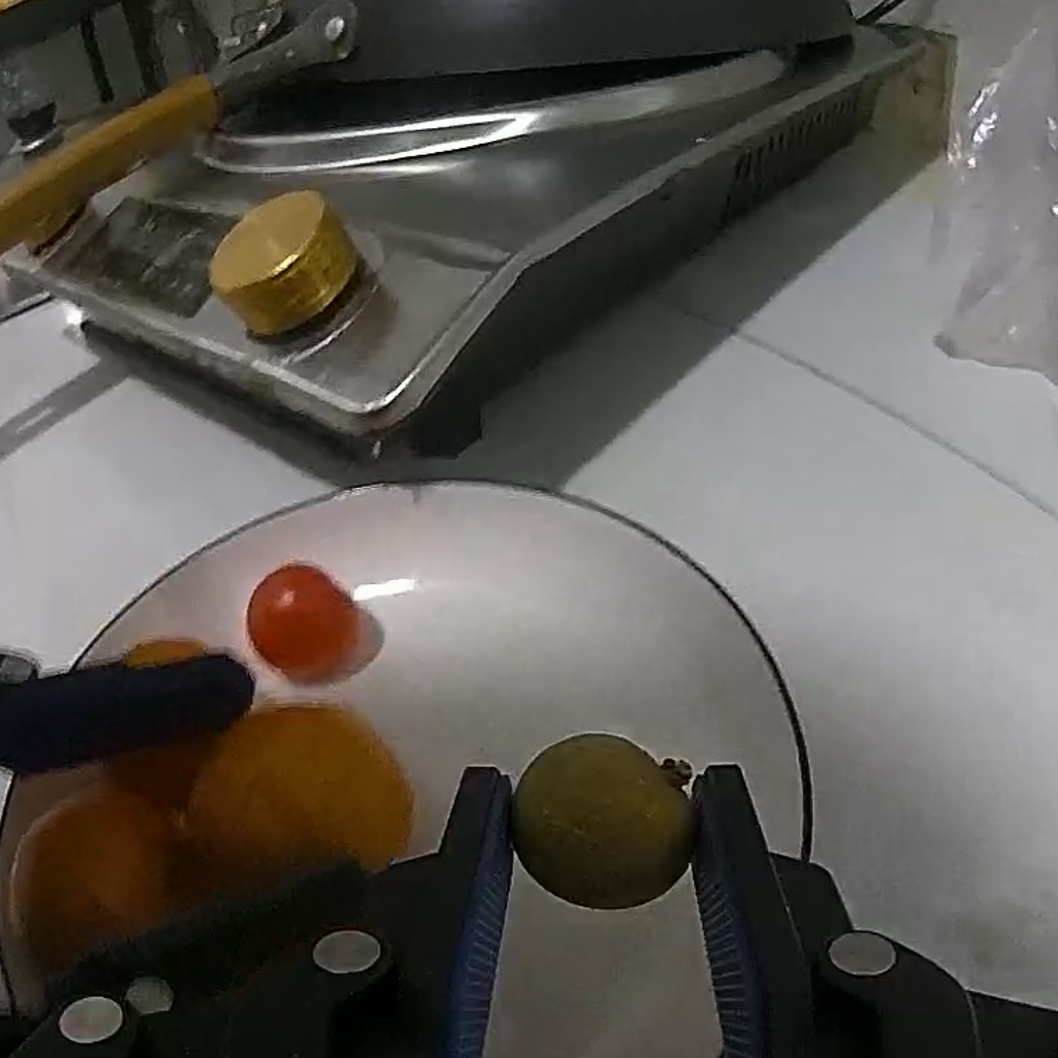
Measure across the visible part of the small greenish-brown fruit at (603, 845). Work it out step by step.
True size ≈ 2.4 cm
Edge pixels: (603, 733), (603, 910)
Apparent size = 910 - 733 = 177 px
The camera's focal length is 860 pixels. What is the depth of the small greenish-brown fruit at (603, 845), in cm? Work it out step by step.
Depth = focal length · true size / apparent size = 860 · 2.4 / 177 = 11.7 cm
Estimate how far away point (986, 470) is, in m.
0.254
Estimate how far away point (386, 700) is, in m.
0.205
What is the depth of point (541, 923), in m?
0.164
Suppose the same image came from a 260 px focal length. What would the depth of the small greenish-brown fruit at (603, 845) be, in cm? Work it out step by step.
Depth = focal length · true size / apparent size = 260 · 2.4 / 177 = 3.5 cm
